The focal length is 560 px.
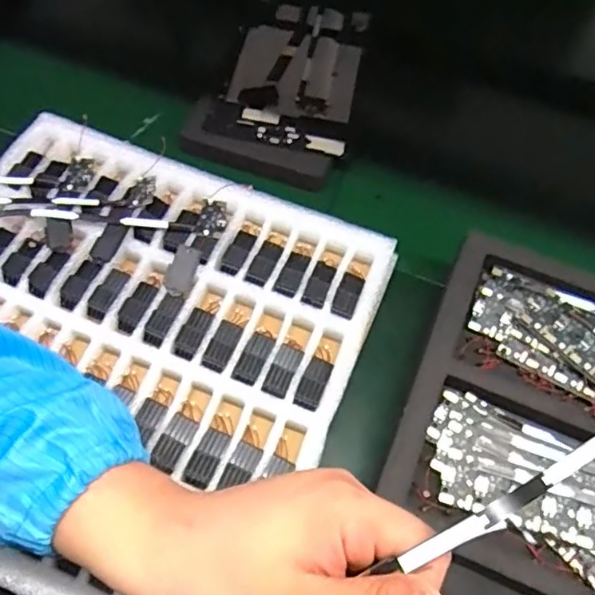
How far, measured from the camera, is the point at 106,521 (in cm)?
23.5

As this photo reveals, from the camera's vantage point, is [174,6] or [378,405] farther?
[174,6]

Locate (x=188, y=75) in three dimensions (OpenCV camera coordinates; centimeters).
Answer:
(-22.0, -44.6, 113.8)

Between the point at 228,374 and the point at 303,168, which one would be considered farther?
the point at 303,168

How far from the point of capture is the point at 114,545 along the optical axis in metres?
0.230

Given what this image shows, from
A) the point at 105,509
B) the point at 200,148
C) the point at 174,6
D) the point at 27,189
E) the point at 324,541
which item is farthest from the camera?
the point at 174,6

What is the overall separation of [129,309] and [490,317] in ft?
0.931

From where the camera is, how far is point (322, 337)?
42.8 cm

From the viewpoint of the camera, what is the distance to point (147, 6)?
3.099ft

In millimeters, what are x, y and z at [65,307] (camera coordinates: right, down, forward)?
(-178, 7, 420)

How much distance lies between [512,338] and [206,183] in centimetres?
28.3

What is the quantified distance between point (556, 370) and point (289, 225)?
0.780 ft

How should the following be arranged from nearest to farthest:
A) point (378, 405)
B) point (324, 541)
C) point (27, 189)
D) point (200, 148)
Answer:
1. point (324, 541)
2. point (27, 189)
3. point (378, 405)
4. point (200, 148)

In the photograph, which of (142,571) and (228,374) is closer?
(142,571)

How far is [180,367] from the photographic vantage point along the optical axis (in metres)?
0.403

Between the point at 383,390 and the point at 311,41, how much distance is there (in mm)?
419

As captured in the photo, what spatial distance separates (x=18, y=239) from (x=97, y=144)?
0.370ft

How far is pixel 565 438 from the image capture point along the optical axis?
0.410 m

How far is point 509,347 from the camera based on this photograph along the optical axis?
44.3 centimetres

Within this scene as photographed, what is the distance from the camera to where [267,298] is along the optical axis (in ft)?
1.425

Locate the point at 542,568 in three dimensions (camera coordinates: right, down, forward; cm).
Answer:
(15.7, 17.4, 35.9)

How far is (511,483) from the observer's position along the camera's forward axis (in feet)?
1.254

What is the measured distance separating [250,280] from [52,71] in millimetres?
435
